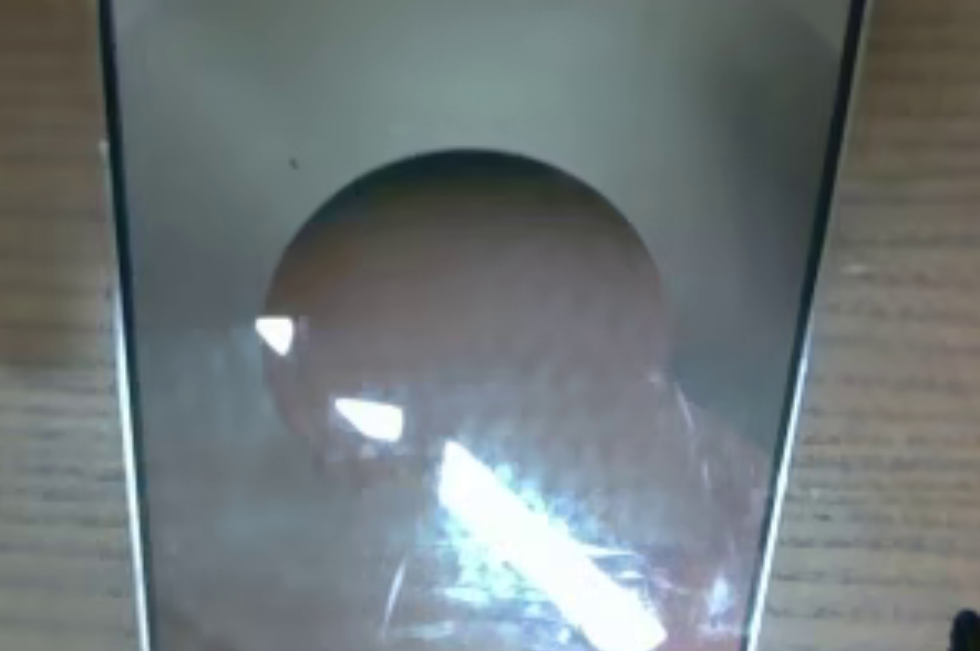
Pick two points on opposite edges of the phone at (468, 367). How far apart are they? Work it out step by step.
Physical size ≈ 7.7 cm
Edges: (124, 367), (802, 367)
Size in pixels = 802 - 124 = 678 px
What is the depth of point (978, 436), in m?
0.141
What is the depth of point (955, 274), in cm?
13.2
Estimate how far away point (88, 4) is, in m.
0.114
